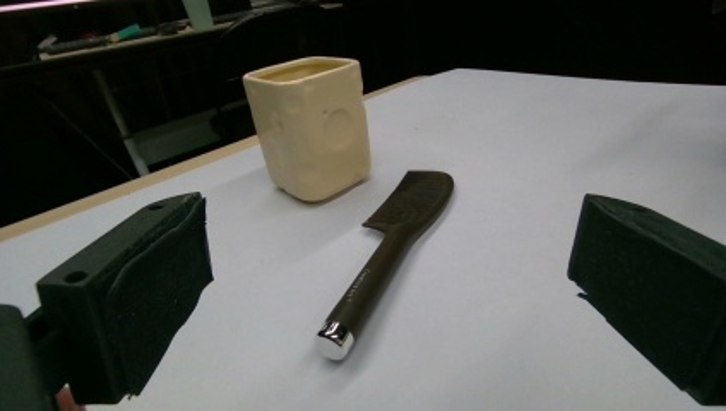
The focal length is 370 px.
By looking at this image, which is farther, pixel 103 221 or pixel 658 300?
pixel 103 221

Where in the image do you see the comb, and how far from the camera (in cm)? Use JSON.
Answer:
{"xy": [386, 249], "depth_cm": 24.1}

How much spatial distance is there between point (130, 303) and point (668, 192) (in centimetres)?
36.0

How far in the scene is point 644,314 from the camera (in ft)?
0.24

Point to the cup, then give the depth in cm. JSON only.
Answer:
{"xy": [310, 127], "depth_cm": 29.4}

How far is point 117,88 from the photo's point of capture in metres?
1.38

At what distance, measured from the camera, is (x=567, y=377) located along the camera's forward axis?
170 millimetres

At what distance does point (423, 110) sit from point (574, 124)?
0.629ft

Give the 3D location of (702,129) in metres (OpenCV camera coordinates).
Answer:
(0.349, -0.078, 0.379)

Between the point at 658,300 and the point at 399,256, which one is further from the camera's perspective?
the point at 399,256

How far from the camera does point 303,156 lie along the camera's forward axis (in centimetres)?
30.5

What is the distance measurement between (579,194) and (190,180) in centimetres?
38.3

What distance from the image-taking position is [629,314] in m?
0.08

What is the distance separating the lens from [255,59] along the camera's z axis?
111.5 cm

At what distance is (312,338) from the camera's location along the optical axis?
206mm

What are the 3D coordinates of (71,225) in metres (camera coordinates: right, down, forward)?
(-0.277, 0.019, 0.350)

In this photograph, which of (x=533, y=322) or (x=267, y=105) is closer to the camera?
(x=533, y=322)

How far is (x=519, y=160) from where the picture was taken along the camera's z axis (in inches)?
14.33

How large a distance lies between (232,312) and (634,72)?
107.2 cm
